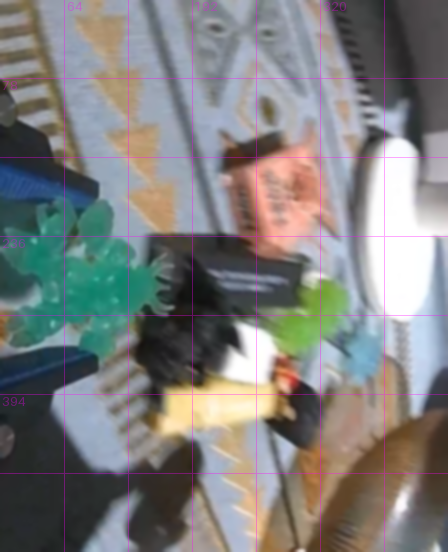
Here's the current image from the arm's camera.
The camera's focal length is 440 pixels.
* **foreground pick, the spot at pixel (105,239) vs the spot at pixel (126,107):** spot at pixel (105,239)
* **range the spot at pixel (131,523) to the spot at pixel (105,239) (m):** 0.145
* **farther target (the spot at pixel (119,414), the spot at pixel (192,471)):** spot at pixel (192,471)
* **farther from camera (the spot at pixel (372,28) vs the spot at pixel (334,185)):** spot at pixel (372,28)
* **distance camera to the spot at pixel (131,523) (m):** 0.181
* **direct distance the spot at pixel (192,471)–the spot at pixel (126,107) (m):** 0.178
